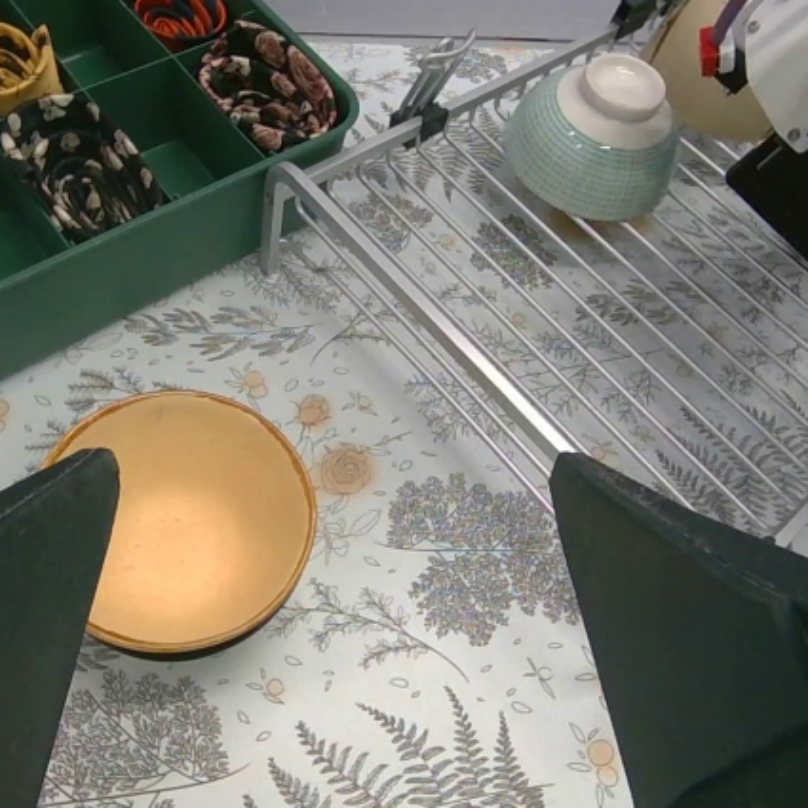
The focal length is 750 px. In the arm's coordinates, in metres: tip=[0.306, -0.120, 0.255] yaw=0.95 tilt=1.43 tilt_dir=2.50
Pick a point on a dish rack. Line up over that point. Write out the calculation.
Dish rack: at (670, 345)
Spot straight below the gripper: (266, 680)
Offset right in the image ≈ 0.240 m
Offset up in the image ≈ 0.202 m
Image right, in the arm's axes = (cos(yaw), sin(yaw)) = (cos(0.95), sin(0.95)) = (0.582, 0.813)
Image up, in the arm's axes = (-sin(yaw), cos(yaw)) = (-0.813, 0.582)
Move = offset right × image right + offset up × image up = 0.240 × (0.582, 0.813) + 0.202 × (-0.813, 0.582) = (-0.025, 0.313) m
Target = tip + move = (0.306, -0.120) + (-0.025, 0.313) = (0.281, 0.193) m
Length of the move = √((-0.025)² + 0.313²) = 0.314 m
Lined up already (within 0.02 m)? 0.314 ≥ 0.02, so no
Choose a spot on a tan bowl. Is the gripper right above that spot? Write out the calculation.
Tan bowl: at (217, 504)
Spot straight below the gripper: (266, 680)
Offset right in the image ≈ -0.027 m
Offset up in the image ≈ 0.055 m
Image right, in the arm's axes = (cos(yaw), sin(yaw)) = (cos(0.95), sin(0.95)) = (0.582, 0.813)
Image up, in the arm's axes = (-sin(yaw), cos(yaw)) = (-0.813, 0.582)
Move = offset right × image right + offset up × image up = -0.027 × (0.582, 0.813) + 0.055 × (-0.813, 0.582) = (-0.060, 0.010) m
Target = tip + move = (0.306, -0.120) + (-0.060, 0.010) = (0.246, -0.110) m
Length of the move = √((-0.060)² + 0.010²) = 0.061 m
Lined up (within 0.02 m)? 0.061 ≥ 0.02, so no
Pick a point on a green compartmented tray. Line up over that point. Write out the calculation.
Green compartmented tray: at (27, 291)
Spot straight below the gripper: (266, 680)
Offset right in the image ≈ -0.124 m
Offset up in the image ≈ 0.149 m
Image right, in the arm's axes = (cos(yaw), sin(yaw)) = (cos(0.95), sin(0.95)) = (0.582, 0.813)
Image up, in the arm's axes = (-sin(yaw), cos(yaw)) = (-0.813, 0.582)
Move = offset right × image right + offset up × image up = -0.124 × (0.582, 0.813) + 0.149 × (-0.813, 0.582) = (-0.193, -0.014) m
Target = tip + move = (0.306, -0.120) + (-0.193, -0.014) = (0.113, -0.134) m
Length of the move = √((-0.193)² + (-0.014)²) = 0.194 m
Lined up already (within 0.02 m)? 0.194 ≥ 0.02, so no
